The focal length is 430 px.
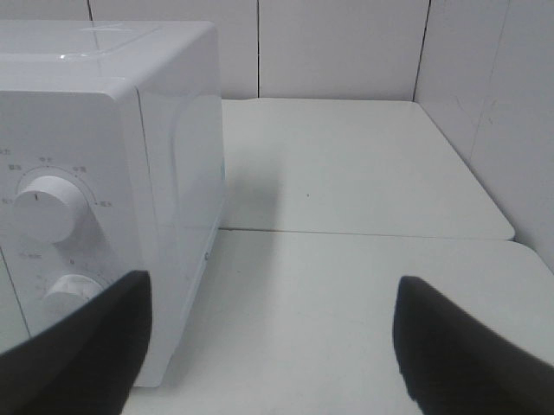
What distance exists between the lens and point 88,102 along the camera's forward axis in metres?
0.235

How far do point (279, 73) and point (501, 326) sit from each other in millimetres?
716

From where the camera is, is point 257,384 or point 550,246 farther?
point 550,246

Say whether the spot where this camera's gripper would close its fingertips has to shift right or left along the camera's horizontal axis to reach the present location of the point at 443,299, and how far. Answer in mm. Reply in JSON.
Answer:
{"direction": "right", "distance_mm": 39}

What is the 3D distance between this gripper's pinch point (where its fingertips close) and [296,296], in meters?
0.343

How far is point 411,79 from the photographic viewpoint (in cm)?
98.5

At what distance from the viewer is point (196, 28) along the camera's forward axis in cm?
42.6

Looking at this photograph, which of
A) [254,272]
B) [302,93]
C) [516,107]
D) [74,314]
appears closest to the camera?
[74,314]

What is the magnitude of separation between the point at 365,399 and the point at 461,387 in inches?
11.59

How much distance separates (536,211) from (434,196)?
136 millimetres

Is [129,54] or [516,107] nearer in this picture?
[129,54]

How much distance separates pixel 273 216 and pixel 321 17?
53.1 cm

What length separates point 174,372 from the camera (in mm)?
370

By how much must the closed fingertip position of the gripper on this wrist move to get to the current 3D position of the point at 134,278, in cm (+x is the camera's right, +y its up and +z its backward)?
(-3.5, 1.0, 1.4)

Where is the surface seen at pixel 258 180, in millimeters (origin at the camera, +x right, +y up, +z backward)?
(-29, 18, -671)

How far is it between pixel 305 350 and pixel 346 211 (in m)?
0.247

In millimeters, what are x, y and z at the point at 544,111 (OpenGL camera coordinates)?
(318, 95, -521)

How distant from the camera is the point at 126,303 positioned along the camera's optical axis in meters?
0.097

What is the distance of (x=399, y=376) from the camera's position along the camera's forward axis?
0.371m

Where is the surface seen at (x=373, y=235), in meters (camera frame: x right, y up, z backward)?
(0.123, -0.056, -0.553)

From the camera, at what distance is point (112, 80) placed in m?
0.250

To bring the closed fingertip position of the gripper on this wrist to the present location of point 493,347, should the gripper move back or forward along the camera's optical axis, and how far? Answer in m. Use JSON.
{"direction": "back", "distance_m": 0.035}

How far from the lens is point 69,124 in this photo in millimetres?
241

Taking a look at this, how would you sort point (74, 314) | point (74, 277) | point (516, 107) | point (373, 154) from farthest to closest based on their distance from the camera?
point (373, 154) > point (516, 107) > point (74, 277) > point (74, 314)

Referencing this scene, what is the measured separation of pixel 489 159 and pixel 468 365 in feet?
2.080

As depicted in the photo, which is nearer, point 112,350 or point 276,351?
point 112,350

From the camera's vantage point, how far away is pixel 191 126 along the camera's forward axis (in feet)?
1.294
